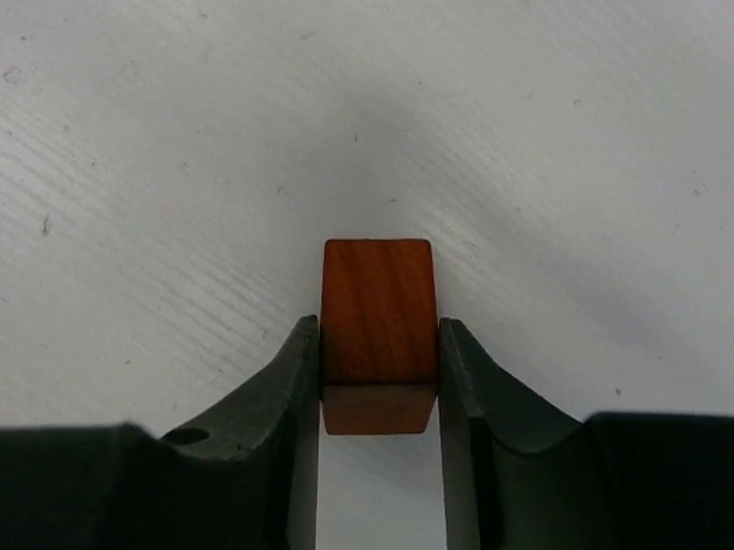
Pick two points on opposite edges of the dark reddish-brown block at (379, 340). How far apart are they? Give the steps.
Physical size ≈ 5.4 cm
Edges: (379, 240), (379, 432)
Apparent size = 432 − 240 = 192 px
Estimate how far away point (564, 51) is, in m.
0.150
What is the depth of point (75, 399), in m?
0.156
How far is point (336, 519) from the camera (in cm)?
16.9
